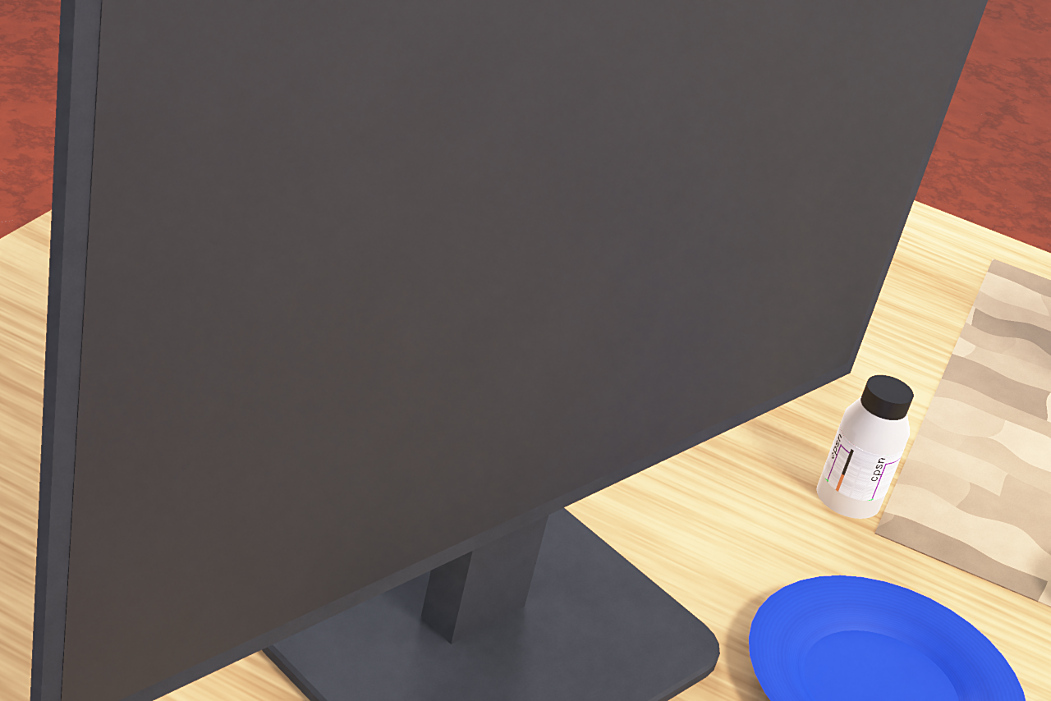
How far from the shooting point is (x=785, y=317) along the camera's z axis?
95.2 cm

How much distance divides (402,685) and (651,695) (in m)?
0.13

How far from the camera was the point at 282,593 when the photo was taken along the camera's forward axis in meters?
0.75

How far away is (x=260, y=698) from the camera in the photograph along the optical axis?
863 millimetres

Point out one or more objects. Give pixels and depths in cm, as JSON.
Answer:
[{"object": "bottle", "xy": [867, 449], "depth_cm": 105.6}]

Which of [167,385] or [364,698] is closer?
[167,385]

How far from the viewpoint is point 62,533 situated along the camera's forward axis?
0.63m

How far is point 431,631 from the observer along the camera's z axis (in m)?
0.91

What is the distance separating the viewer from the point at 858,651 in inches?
38.39

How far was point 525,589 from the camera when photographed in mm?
933

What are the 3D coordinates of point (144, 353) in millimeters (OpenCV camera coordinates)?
(-137, 1, 612)

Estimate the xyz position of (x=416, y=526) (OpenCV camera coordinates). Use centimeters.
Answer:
(-5.1, 8.3, 80.2)

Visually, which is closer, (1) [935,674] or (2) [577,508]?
(1) [935,674]

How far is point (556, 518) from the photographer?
1.01m

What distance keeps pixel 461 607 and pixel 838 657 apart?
0.23 m

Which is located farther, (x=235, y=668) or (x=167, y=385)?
(x=235, y=668)

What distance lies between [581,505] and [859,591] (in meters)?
0.17

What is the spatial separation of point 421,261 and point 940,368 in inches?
26.14
